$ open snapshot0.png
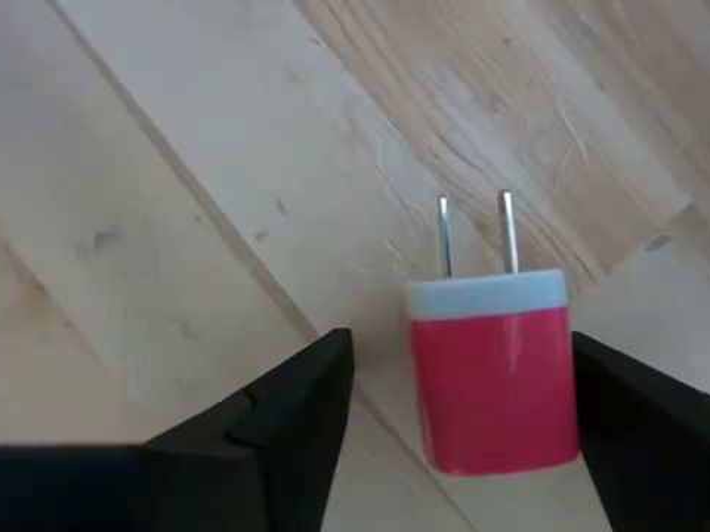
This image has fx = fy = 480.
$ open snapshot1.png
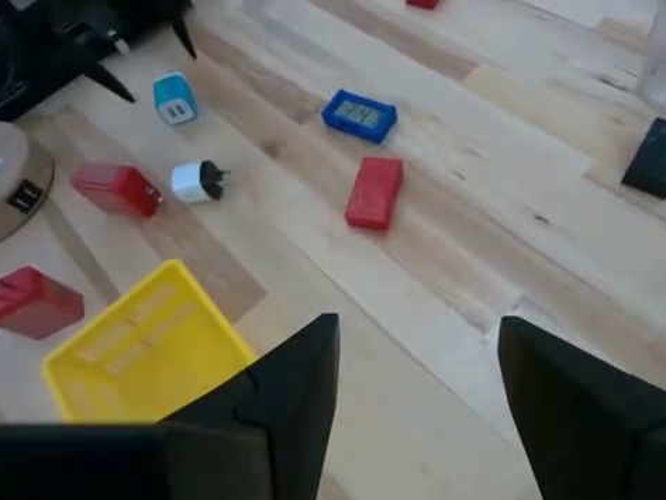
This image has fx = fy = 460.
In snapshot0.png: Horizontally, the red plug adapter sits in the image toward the right.
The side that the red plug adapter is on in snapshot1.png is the left.
